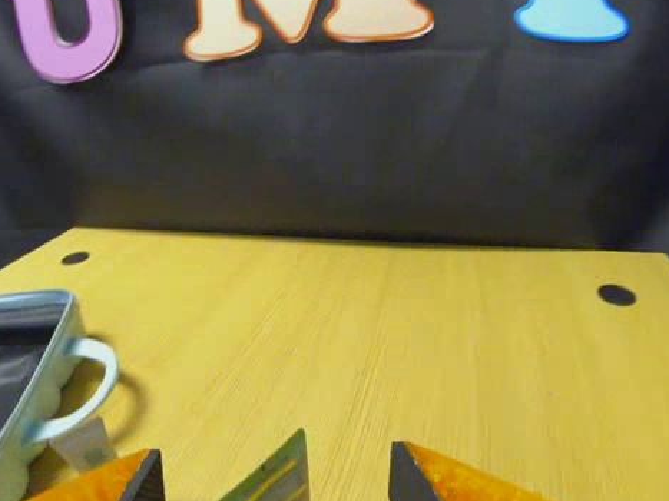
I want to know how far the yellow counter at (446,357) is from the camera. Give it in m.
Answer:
0.448 meters
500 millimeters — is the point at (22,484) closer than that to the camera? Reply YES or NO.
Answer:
YES
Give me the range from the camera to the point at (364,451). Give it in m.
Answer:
0.338 meters
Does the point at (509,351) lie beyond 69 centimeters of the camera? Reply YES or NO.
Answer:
NO
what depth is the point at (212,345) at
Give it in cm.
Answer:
47.9 centimeters
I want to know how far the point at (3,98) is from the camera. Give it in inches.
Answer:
29.3 inches
